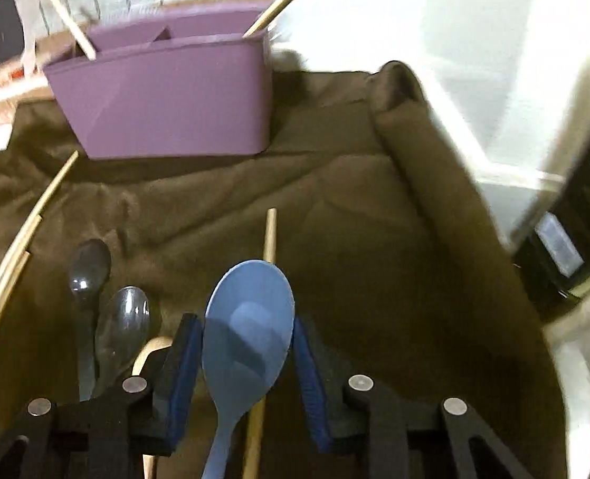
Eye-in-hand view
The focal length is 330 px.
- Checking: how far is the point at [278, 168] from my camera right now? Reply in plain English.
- Maybe 23.7 centimetres.
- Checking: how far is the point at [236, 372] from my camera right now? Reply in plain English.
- Maybe 11.5 centimetres.
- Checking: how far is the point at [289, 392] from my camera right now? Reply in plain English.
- Maybe 15.0 centimetres.
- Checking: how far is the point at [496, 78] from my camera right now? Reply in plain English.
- Maybe 16.7 centimetres.
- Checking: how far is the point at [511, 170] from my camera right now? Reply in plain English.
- Maybe 18.9 centimetres.
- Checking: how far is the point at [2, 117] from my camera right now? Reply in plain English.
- Maybe 32.0 centimetres.
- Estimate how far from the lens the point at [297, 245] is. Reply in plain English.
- I'd estimate 20.3 centimetres.
